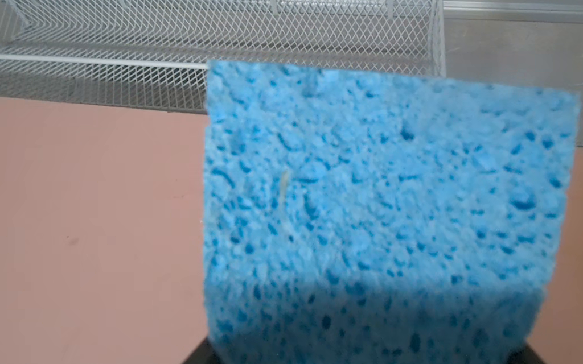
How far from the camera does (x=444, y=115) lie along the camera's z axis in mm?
60

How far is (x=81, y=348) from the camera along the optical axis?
19.0cm

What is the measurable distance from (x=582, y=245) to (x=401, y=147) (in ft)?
0.54

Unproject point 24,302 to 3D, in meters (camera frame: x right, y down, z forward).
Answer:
(-0.116, 0.048, 0.208)

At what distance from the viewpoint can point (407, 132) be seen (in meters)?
0.06

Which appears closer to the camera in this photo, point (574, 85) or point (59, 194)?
point (59, 194)

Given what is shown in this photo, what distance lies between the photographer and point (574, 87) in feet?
1.15

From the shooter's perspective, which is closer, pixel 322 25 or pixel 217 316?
pixel 217 316

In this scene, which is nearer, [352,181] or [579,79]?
[352,181]

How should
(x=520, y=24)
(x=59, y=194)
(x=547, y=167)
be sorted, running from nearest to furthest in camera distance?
(x=547, y=167)
(x=59, y=194)
(x=520, y=24)

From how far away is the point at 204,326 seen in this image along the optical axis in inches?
7.28

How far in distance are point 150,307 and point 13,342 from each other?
2.16 inches

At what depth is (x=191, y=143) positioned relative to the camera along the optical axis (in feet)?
0.82

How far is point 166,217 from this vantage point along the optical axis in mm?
222

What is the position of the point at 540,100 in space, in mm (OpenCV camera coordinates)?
(42, -13, 57)

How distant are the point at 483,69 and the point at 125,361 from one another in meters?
0.37

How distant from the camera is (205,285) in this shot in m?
0.07

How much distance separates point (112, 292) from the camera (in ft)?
0.67

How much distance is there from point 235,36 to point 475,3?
0.23m

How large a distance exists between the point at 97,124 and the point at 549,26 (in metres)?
0.38

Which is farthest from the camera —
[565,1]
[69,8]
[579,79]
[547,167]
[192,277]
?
[69,8]

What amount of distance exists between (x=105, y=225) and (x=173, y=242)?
0.04 m

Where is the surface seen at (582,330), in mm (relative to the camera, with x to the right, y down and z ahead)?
(122, 59, 150)
